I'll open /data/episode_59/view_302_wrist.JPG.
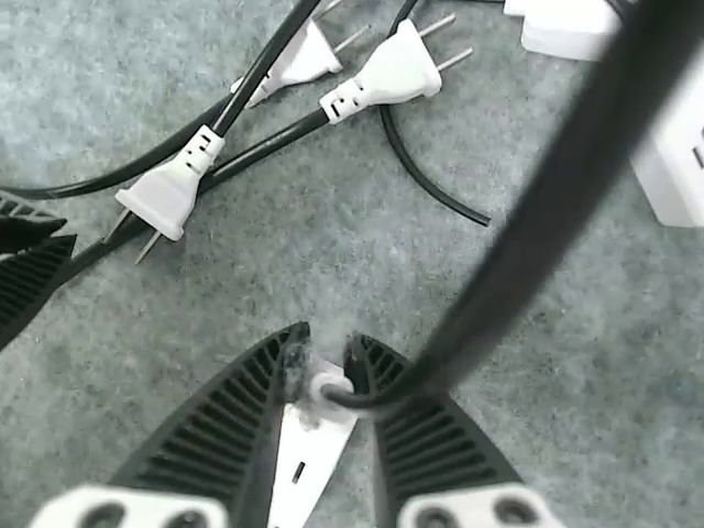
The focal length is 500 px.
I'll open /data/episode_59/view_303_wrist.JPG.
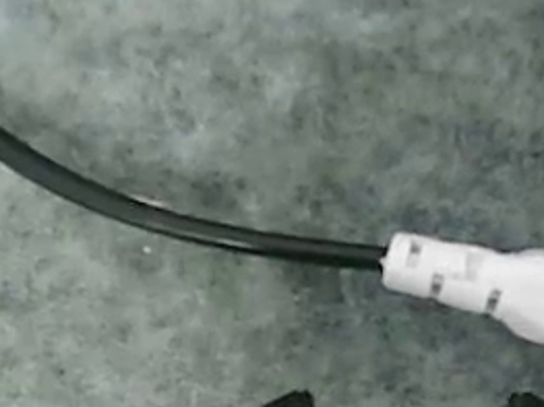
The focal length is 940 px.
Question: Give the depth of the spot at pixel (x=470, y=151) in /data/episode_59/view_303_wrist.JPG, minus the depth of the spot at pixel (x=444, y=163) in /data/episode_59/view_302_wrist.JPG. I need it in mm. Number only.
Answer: -49

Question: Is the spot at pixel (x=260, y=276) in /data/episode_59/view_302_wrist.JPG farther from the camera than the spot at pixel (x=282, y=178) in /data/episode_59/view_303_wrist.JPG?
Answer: Yep.

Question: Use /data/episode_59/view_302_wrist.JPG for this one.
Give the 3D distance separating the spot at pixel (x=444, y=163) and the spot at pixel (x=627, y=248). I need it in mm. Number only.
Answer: 67

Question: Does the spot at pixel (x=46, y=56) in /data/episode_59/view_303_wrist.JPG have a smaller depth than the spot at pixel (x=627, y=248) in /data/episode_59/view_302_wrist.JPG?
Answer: Yep.

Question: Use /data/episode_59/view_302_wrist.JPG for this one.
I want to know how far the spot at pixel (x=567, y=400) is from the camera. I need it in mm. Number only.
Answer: 164

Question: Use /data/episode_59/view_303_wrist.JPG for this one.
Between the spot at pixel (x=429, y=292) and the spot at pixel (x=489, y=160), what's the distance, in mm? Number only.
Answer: 22

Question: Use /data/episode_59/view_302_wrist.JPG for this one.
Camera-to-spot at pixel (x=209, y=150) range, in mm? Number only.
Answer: 174

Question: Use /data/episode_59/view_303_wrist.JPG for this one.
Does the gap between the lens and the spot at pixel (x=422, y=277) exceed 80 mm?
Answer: Yep.

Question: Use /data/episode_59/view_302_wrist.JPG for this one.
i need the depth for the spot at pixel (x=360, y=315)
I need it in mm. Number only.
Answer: 175

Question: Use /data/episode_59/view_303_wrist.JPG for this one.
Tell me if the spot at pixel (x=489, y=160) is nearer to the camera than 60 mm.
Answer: Nope.

